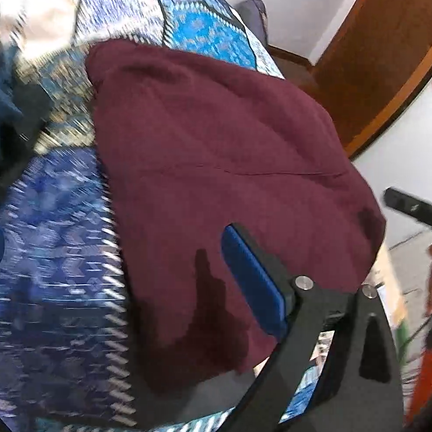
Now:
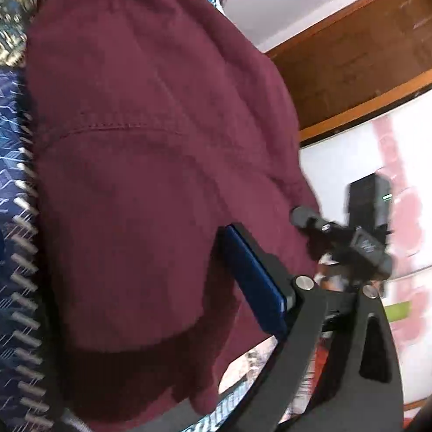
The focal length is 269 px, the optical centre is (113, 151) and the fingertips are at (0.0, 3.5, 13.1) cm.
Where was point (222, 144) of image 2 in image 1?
[241, 162]
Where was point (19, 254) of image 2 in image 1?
[109, 264]
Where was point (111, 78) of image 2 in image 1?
[147, 143]
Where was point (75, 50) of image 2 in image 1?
[123, 127]
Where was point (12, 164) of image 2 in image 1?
[99, 208]
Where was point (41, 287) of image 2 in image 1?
[125, 283]
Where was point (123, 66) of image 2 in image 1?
[153, 133]
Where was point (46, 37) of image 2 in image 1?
[104, 123]
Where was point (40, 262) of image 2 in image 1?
[124, 267]
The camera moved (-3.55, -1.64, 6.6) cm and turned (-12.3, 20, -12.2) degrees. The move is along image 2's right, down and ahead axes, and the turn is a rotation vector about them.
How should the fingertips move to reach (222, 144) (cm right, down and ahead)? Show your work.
Same point in image 1: (241, 162)
Lens distortion: large, but it mostly cancels out here
With the camera's turn undone = (241, 162) rotated by (12.3, -20, 12.2) degrees = (141, 120)
Parallax in x = 141 - 222 = -81 px
Pixels from centre = 141 - 113 = 28 px
Depth = (focal length * move right - pixels from centre * move ahead) / parallax = (269 * (-3.55) - 28 * 6.6) / (-81) = (-954.95 - 184.8) / (-81) = -1139.75 / (-81) = 14.1 cm
Right of the camera: about 6.1 cm
Down from the camera: about -0.4 cm
Offset = (right, down, depth) - fingertips = (6.1, -0.4, 14.1) - (0.0, 3.5, 13.1) = (6.1, -3.9, 1.0) cm
Between the fingers? no
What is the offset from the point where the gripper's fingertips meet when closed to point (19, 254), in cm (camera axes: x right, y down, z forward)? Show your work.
Same point in image 1: (109, 264)
Lens distortion: large, but it mostly cancels out here
With the camera's turn undone = (109, 264) rotated by (12.3, -20, 12.2) degrees = (-5, 193)
Parallax in y = 193 - 254 = -61 px
Pixels from centre = 193 - 151 = 42 px
Depth = (focal length * move down - pixels from centre * move ahead) / parallax = (269 * (-1.64) - 42 * 6.6) / (-61) = (-441.16 - 277.2) / (-61) = -718.36 / (-61) = 11.8 cm
Right of the camera: about -4.5 cm
Down from the camera: about 5.0 cm
Offset = (right, down, depth) - fingertips = (-4.5, 5.0, 11.8) - (0.0, 3.5, 13.1) = (-4.5, 1.5, -1.3) cm
Between the fingers? maybe
